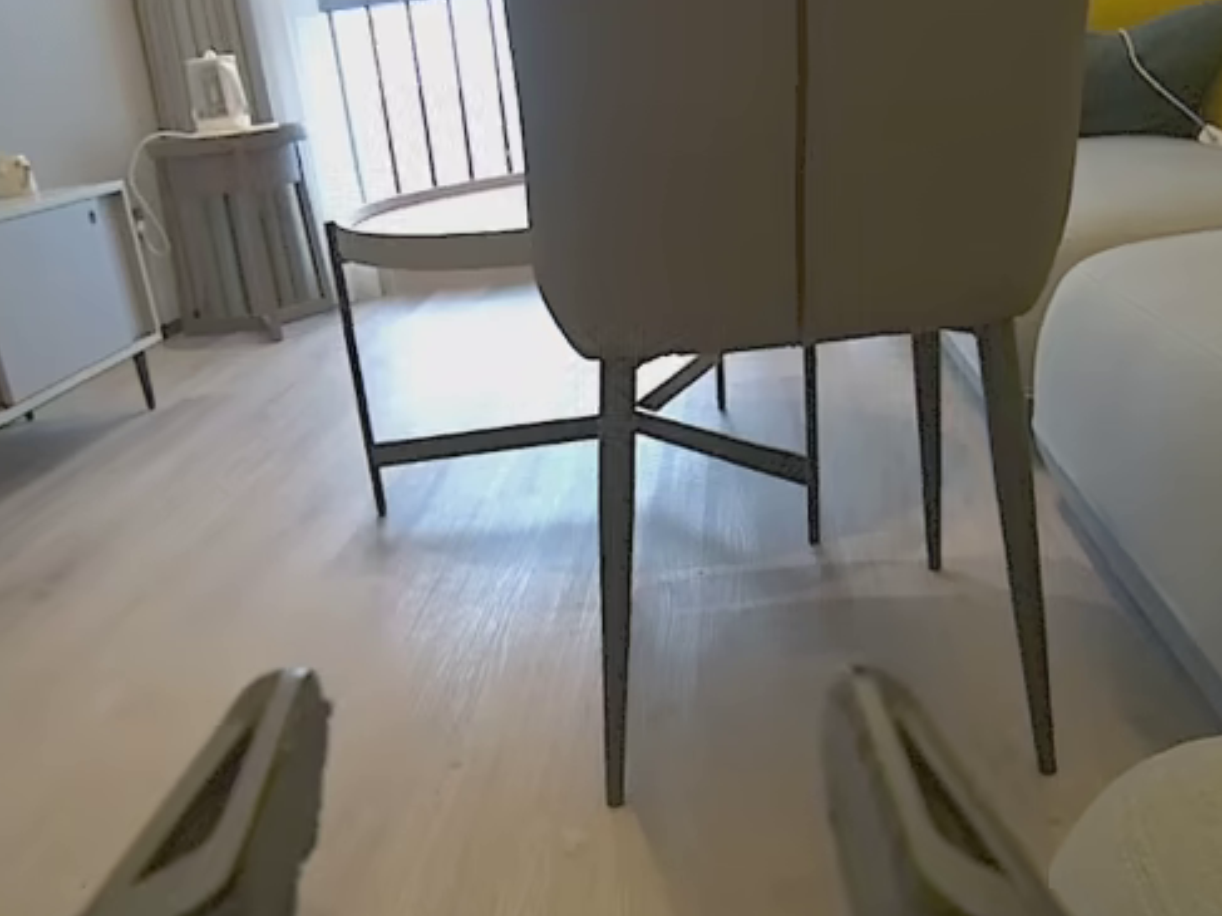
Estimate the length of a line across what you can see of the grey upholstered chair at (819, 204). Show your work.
Real size ≈ 40.8 cm
Edges: (530, 204), (1067, 204)
Size in the image = 1067 − 530 = 537 px
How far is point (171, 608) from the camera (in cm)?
178.1
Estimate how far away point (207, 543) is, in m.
2.02
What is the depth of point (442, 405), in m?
2.61
